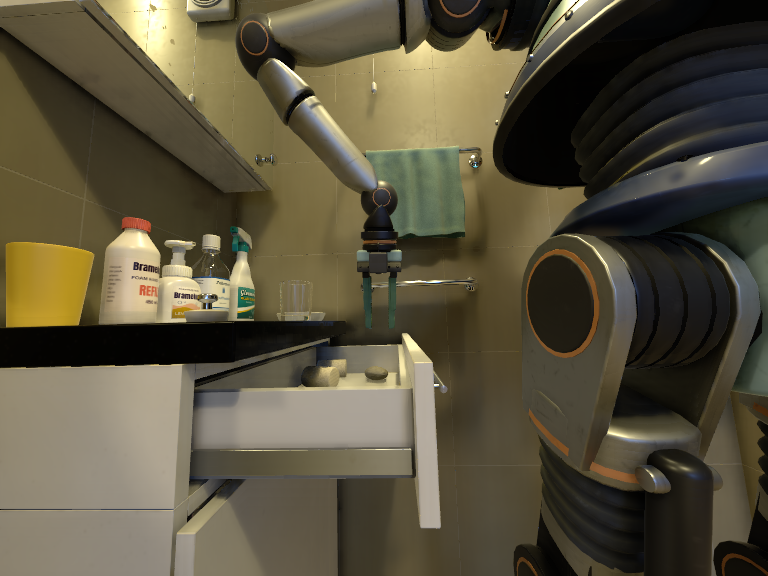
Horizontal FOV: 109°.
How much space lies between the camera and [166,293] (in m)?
0.52

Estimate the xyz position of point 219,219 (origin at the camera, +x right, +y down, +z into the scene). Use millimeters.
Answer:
(-491, -204, 816)

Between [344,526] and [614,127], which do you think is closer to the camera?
[614,127]

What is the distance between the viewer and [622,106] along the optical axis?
0.896 ft

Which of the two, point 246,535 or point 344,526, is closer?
point 246,535

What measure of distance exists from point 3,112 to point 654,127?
0.77 m

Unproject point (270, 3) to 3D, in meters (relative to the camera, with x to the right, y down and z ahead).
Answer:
(-0.413, -1.035, 0.996)

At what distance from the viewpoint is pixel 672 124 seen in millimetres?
235

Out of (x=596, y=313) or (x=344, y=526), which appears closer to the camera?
(x=596, y=313)

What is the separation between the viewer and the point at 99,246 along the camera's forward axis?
0.48m

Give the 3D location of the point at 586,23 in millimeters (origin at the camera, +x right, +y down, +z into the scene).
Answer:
(164, -215, 222)

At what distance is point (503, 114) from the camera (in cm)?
33.7

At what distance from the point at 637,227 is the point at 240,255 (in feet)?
2.78

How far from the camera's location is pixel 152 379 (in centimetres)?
26.0

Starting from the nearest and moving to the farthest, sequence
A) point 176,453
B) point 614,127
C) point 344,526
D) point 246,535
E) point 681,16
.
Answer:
point 176,453 < point 614,127 < point 246,535 < point 681,16 < point 344,526

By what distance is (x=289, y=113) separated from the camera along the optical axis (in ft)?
1.44

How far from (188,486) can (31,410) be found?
166mm

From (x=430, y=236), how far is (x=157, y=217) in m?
0.67

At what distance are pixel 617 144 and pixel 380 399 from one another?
35.8 cm

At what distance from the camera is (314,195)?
900mm

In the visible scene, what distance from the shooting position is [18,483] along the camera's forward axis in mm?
254

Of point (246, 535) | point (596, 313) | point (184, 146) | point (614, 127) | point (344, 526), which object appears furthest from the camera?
point (344, 526)

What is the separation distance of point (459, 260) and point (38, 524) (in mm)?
870
